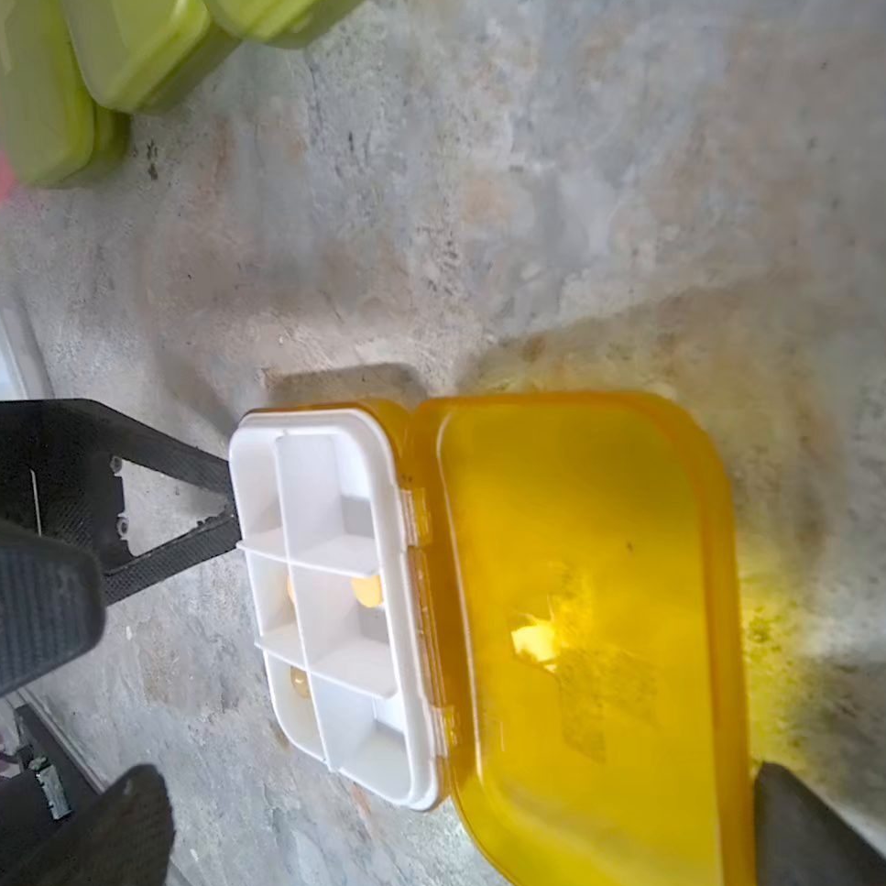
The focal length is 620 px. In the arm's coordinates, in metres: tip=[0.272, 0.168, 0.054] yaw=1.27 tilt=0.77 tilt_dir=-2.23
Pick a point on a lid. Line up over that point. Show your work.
Lid: pixel (147, 38)
Spot straight below the gripper: (561, 696)
Offset right in the picture ≈ -0.118 m
Offset up in the picture ≈ 0.129 m
Picture right, in the arm's axes = (cos(yaw), sin(yaw)) = (cos(1.27), sin(1.27)) = (0.296, 0.955)
Picture up, in the arm's axes = (-sin(yaw), cos(yaw)) = (-0.955, 0.296)
Move = offset right * picture right + offset up * picture up = -0.118 * (0.296, 0.955) + 0.129 * (-0.955, 0.296) = (-0.158, -0.075) m
Target = tip + move = (0.272, 0.168) + (-0.158, -0.075) = (0.114, 0.093) m
Length of the move = sqrt((-0.158)^2 + (-0.075)^2) = 0.175 m
Lined up before moving (within 0.02 m)? 0.175 >= 0.02, so no
